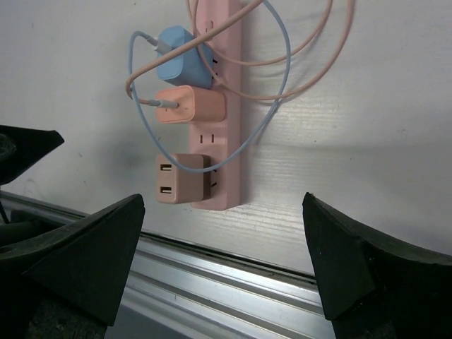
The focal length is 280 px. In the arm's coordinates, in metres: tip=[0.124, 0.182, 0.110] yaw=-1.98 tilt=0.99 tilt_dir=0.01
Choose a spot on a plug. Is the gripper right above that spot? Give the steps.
Plug: at (200, 105)
Going straight down, the gripper lands at: (292, 189)
Error right in the image ≈ -0.047 m
Error up in the image ≈ 0.065 m
Image right, in the arm's axes = (cos(yaw), sin(yaw)) = (cos(-1.98), sin(-1.98)) = (-0.398, -0.917)
Image up, in the arm's axes = (-sin(yaw), cos(yaw)) = (0.917, -0.398)
Move = error right * image right + error up * image up = -0.047 * (-0.398, -0.917) + 0.065 * (0.917, -0.398) = (0.078, 0.017) m
Target = tip + move = (0.124, 0.182) + (0.078, 0.017) = (0.202, 0.199) m
Distance to move = sqrt(0.078^2 + 0.017^2) = 0.080 m
Lined up (within 0.02 m)? 0.080 >= 0.02, so no
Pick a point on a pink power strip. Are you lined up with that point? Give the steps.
Pink power strip: at (215, 140)
Going straight down, the gripper lands at: (292, 189)
Error right in the image ≈ -0.059 m
Error up in the image ≈ 0.042 m
Image right, in the arm's axes = (cos(yaw), sin(yaw)) = (cos(-1.98), sin(-1.98)) = (-0.398, -0.917)
Image up, in the arm's axes = (-sin(yaw), cos(yaw)) = (0.917, -0.398)
Move = error right * image right + error up * image up = -0.059 * (-0.398, -0.917) + 0.042 * (0.917, -0.398) = (0.062, 0.037) m
Target = tip + move = (0.124, 0.182) + (0.062, 0.037) = (0.186, 0.219) m
Distance to move = sqrt(0.062^2 + 0.037^2) = 0.072 m
Lined up (within 0.02 m)? 0.072 >= 0.02, so no
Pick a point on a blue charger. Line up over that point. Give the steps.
Blue charger: at (186, 70)
Going straight down, the gripper lands at: (292, 189)
Error right in the image ≈ -0.060 m
Error up in the image ≈ 0.094 m
Image right, in the arm's axes = (cos(yaw), sin(yaw)) = (cos(-1.98), sin(-1.98)) = (-0.398, -0.917)
Image up, in the arm's axes = (-sin(yaw), cos(yaw)) = (0.917, -0.398)
Move = error right * image right + error up * image up = -0.060 * (-0.398, -0.917) + 0.094 * (0.917, -0.398) = (0.110, 0.018) m
Target = tip + move = (0.124, 0.182) + (0.110, 0.018) = (0.234, 0.200) m
Distance to move = sqrt(0.110^2 + 0.018^2) = 0.111 m
Lined up to begin with (within 0.02 m)? 0.111 >= 0.02, so no
